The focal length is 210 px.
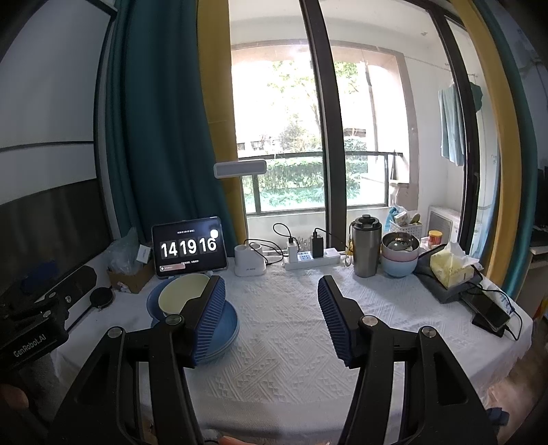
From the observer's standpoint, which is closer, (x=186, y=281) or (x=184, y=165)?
(x=186, y=281)

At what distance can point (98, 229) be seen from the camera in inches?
20.64

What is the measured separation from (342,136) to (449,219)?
74.86 inches

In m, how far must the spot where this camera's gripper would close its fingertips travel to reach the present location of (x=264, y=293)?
0.442

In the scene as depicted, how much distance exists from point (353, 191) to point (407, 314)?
2046mm

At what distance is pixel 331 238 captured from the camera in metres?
0.809

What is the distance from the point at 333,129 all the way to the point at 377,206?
1.835 meters

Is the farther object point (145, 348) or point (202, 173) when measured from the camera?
point (202, 173)

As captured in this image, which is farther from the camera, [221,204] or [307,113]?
[307,113]

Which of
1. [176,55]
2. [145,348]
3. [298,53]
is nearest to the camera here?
[145,348]

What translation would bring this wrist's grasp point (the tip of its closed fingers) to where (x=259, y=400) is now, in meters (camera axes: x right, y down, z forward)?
(-0.020, 0.241, 0.115)

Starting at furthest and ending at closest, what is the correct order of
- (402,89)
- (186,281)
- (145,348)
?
(402,89) → (186,281) → (145,348)

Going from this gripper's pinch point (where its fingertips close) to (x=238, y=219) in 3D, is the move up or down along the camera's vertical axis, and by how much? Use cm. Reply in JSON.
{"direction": "up", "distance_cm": 5.0}

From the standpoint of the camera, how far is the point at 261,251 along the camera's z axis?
67.8 cm

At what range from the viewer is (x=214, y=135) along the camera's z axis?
587 millimetres

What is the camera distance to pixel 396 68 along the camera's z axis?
159.8cm

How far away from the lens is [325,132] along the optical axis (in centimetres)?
69.8

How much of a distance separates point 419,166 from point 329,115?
193.0 cm

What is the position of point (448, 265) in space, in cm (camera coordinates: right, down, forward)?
(45.3, 10.7, 39.1)

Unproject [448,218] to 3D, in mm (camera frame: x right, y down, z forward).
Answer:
(1889, -59, 1657)

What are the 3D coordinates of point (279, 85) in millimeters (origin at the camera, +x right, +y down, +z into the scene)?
(38, -649, 835)

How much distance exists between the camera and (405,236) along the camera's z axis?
0.531 m

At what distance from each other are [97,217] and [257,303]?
58.4 cm

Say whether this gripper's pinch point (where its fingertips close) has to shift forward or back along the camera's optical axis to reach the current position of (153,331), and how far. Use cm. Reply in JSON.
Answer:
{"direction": "back", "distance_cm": 6.2}

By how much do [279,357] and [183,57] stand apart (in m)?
0.845

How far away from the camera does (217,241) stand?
2.234 feet

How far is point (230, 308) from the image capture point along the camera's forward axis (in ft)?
1.417
